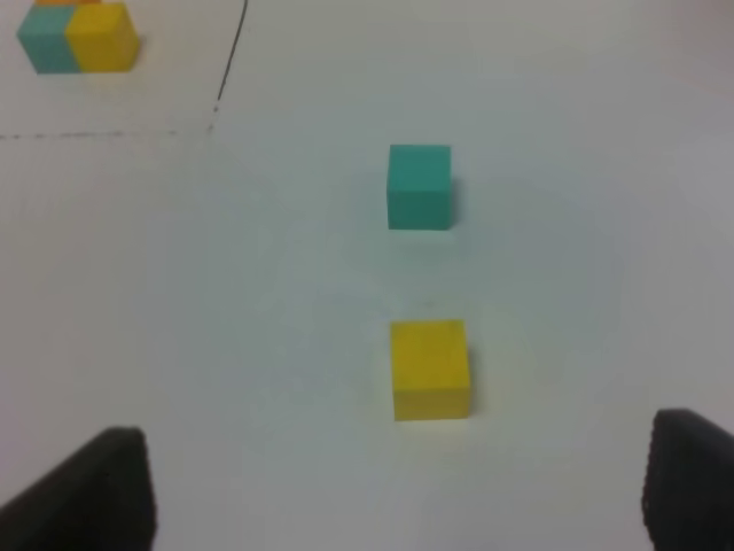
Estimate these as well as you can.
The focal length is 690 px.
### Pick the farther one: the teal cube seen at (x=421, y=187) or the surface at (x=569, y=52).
the surface at (x=569, y=52)

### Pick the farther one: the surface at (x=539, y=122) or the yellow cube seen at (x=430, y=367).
the surface at (x=539, y=122)

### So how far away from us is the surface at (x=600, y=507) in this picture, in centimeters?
about 34.0cm

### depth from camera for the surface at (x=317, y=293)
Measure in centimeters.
about 42.9cm

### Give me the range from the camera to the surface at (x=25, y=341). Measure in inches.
about 16.5in

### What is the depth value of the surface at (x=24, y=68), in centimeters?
about 59.3cm

